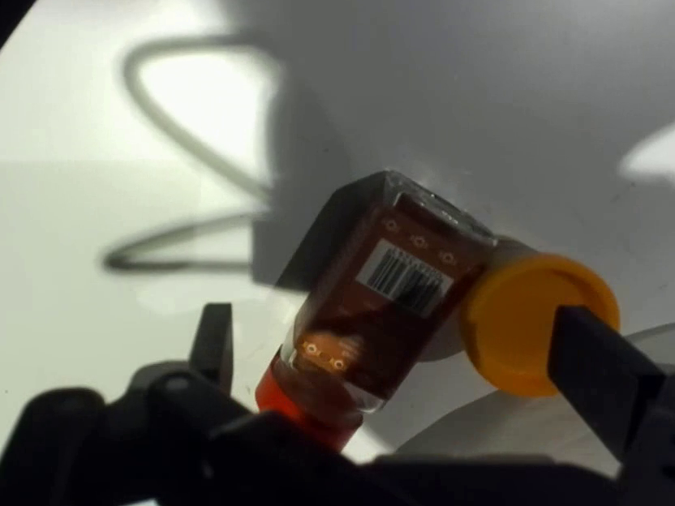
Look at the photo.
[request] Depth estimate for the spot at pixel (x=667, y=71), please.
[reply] Roughly 23.9cm
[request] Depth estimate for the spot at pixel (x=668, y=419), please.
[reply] Roughly 10.3cm
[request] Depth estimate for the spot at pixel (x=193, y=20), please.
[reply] Roughly 22.0cm
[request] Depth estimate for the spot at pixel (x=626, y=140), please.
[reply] Roughly 24.6cm
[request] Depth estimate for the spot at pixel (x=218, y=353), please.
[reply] Roughly 12.7cm
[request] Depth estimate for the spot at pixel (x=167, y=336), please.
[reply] Roughly 26.3cm
